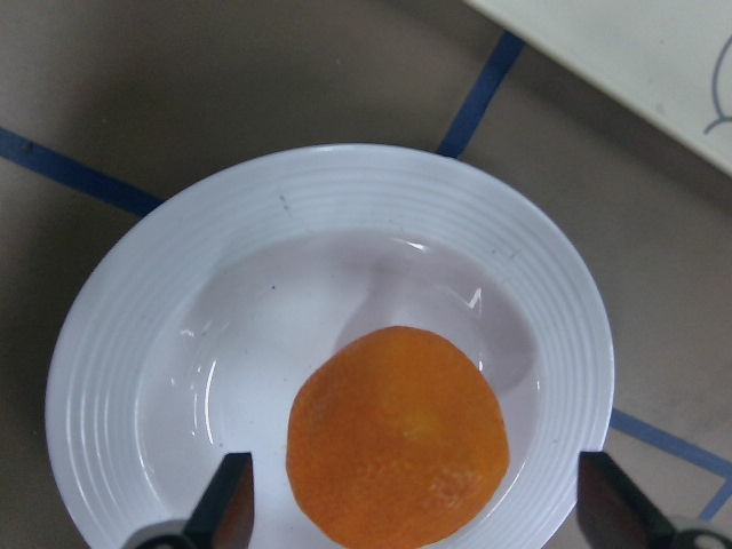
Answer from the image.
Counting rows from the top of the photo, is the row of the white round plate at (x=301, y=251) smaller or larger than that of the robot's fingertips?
Smaller.
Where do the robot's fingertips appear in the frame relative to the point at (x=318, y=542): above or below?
Above.
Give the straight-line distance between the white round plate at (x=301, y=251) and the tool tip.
8 cm.
